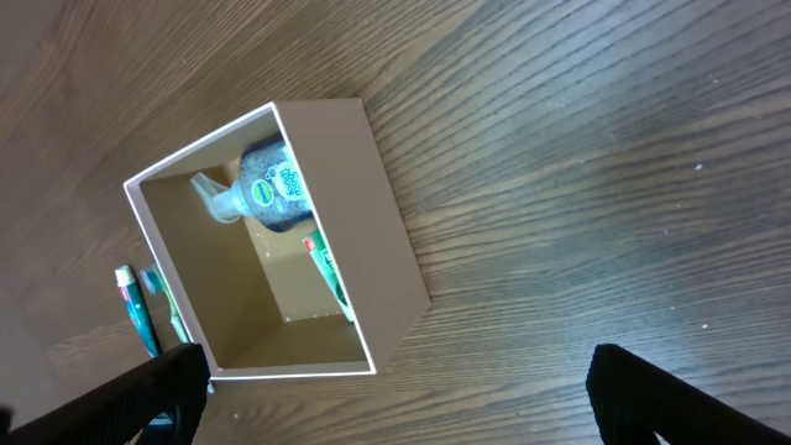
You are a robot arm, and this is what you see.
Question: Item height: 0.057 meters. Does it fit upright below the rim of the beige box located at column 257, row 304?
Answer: yes

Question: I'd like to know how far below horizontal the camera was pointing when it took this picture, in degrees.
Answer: 59

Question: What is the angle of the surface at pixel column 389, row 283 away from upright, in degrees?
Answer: 1

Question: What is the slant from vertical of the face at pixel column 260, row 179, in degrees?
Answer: 85

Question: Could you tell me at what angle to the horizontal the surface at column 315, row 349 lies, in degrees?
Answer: 88

